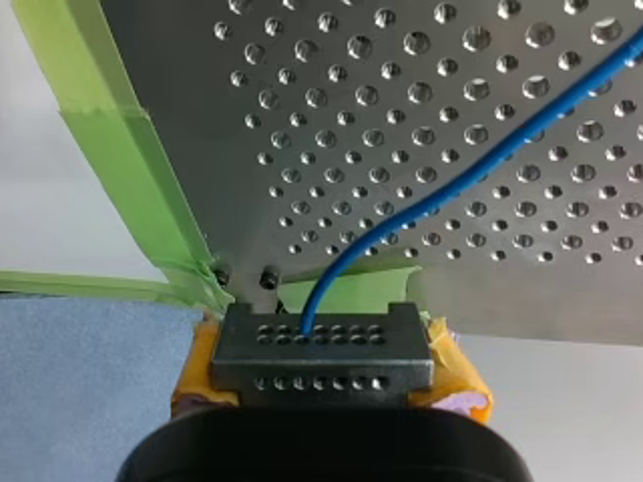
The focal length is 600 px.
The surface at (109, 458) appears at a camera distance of 52.7 centimeters.
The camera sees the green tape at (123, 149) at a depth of 29.0 centimeters.
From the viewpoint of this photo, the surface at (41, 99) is 27.9 centimeters away.
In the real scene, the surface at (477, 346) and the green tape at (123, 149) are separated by 23.3 centimeters, point to point.
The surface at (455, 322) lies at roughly 34.2 centimeters from the camera.
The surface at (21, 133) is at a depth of 29.9 centimeters.
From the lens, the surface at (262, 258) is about 33.2 centimeters away.
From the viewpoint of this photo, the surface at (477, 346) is 37.0 centimeters away.
